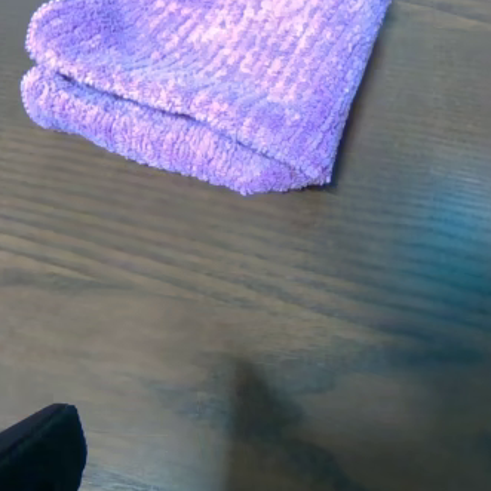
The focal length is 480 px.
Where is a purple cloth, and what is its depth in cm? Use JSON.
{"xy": [199, 76], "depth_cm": 21.4}
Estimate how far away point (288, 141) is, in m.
0.198
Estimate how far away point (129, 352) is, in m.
0.186
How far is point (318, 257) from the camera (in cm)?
20.1
